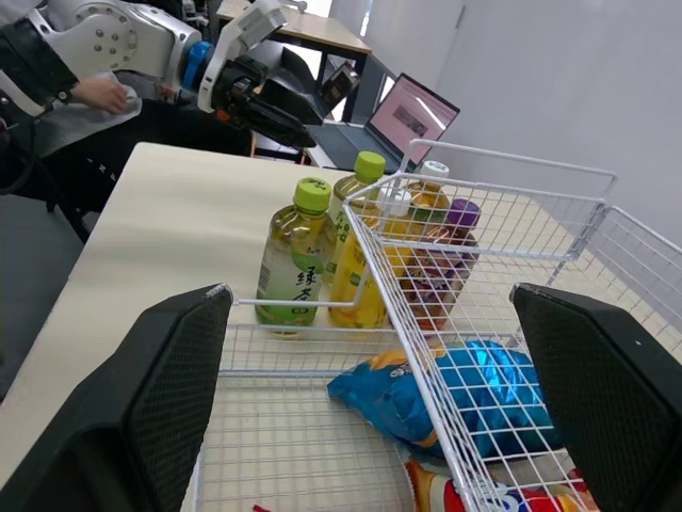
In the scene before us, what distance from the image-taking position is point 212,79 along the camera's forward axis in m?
0.370

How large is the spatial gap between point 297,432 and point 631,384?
285 millimetres

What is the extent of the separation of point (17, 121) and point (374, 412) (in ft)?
1.299

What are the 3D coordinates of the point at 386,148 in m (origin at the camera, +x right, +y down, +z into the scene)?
(0.125, -0.320, 1.231)

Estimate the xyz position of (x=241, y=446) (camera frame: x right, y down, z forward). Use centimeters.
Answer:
(-7.3, 13.5, 29.4)

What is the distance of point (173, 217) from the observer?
0.512 meters

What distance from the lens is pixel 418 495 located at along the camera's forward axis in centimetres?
26.4

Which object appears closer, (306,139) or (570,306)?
(570,306)

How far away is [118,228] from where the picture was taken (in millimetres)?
468

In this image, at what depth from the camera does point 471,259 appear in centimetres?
38.7

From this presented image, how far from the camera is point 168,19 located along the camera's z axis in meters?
0.373

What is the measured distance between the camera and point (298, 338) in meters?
0.395

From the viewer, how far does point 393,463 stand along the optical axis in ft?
1.016

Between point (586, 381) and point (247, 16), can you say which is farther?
point (247, 16)

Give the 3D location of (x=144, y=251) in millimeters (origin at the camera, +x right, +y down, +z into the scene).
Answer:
(-216, -6, 447)

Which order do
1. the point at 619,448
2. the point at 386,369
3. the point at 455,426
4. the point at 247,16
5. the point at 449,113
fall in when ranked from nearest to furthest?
the point at 619,448 → the point at 455,426 → the point at 386,369 → the point at 247,16 → the point at 449,113

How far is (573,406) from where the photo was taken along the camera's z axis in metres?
0.078

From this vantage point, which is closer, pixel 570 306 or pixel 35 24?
pixel 570 306

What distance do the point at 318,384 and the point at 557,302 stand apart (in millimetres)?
294

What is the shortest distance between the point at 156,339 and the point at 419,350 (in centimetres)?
13.0

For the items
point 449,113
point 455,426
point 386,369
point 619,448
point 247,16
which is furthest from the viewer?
point 449,113

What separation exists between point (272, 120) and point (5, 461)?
0.315 m

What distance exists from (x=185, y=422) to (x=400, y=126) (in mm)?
1231
